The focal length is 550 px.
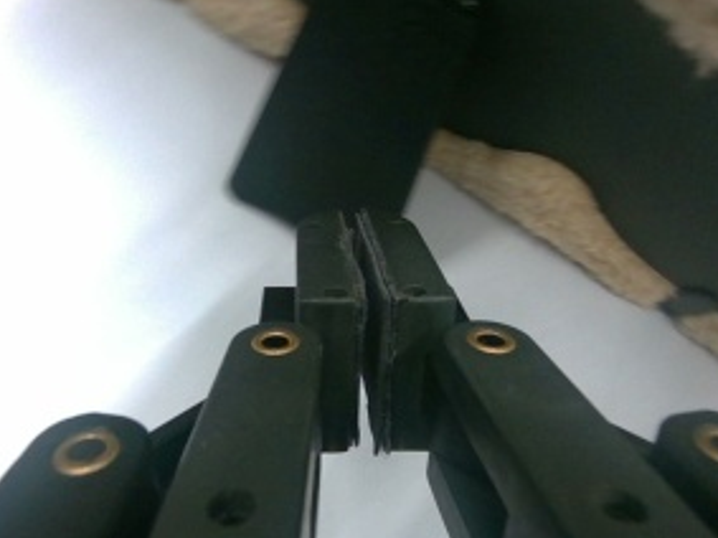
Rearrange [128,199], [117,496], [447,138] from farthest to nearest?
[447,138], [128,199], [117,496]

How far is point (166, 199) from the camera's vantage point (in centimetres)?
15.6

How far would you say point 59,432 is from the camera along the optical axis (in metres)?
0.06

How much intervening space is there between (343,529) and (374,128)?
0.10 meters

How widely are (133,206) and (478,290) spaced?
0.10 meters

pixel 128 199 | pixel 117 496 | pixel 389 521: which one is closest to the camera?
pixel 117 496

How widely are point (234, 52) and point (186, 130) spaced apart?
3.9 cm

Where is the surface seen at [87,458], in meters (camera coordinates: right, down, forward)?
(-0.030, 0.021, 0.058)

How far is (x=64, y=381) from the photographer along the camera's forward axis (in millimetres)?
128

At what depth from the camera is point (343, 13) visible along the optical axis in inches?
5.87

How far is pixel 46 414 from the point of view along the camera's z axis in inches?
4.87

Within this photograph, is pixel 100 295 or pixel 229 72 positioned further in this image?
pixel 229 72

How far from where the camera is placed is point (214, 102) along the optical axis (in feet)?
0.58

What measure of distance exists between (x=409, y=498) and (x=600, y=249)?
95mm

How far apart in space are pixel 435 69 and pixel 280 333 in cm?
9.8

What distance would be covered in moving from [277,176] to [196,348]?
5.2 centimetres

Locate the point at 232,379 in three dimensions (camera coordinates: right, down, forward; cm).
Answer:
(-1.7, 1.4, 7.0)

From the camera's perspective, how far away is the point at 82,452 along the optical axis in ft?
0.19

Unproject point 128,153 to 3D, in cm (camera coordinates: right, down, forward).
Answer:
(-7.0, -3.5, 16.1)

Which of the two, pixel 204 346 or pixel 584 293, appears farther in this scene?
pixel 584 293

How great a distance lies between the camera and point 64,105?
0.545 feet

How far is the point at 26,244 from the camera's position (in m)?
0.14

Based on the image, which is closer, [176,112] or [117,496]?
[117,496]
